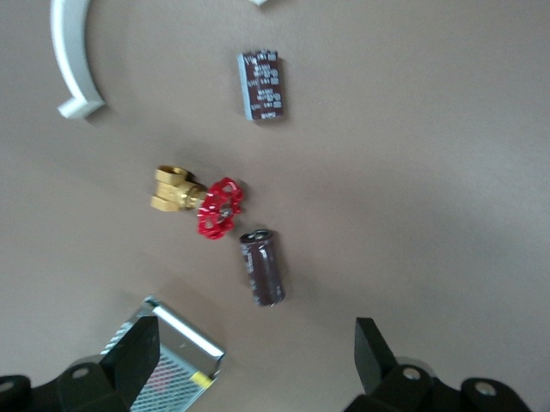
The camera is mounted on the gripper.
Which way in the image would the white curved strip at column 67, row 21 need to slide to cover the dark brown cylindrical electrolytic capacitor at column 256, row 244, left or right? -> right
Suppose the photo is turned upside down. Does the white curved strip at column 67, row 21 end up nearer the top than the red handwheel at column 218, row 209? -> no
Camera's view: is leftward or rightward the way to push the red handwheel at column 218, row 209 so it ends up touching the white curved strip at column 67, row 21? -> leftward
